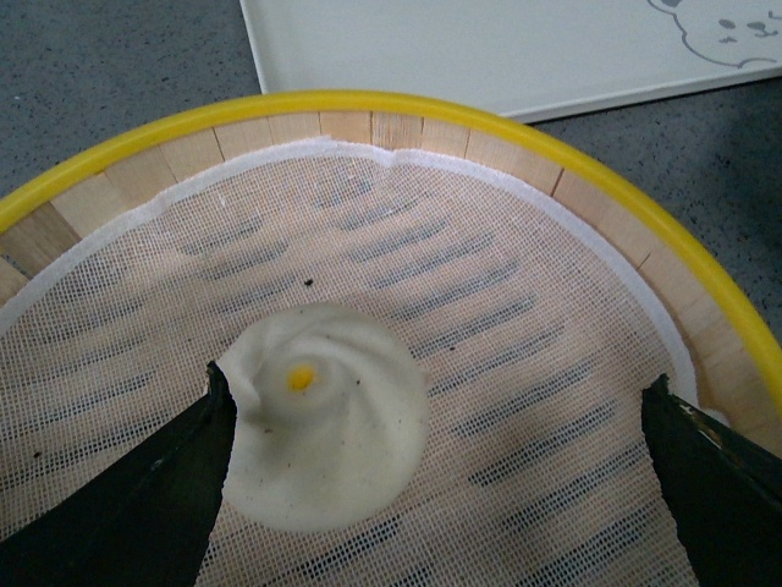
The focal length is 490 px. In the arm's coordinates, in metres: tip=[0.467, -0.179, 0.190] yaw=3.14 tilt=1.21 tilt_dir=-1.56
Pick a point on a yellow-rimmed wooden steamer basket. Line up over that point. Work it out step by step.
Yellow-rimmed wooden steamer basket: pixel (53, 213)
Spot straight below the gripper: (429, 441)
Gap right in the picture ≈ -0.106 m
Gap up in the picture ≈ 0.059 m
Picture right, in the arm's axes = (cos(yaw), sin(yaw)) = (cos(3.14), sin(3.14)) = (-1.000, 0.002)
Picture up, in the arm's axes = (-sin(yaw), cos(yaw)) = (-0.002, -1.000)
Move = gap right × picture right + gap up × picture up = -0.106 × (-1.000, 0.002) + 0.059 × (-0.002, -1.000) = (0.106, -0.059) m
Target = tip + move = (0.467, -0.179) + (0.106, -0.059) = (0.573, -0.238) m
Distance to move = √(0.106² + (-0.059)²) = 0.121 m
Already lined up (within 0.02 m)? 0.121 ≥ 0.02, so no
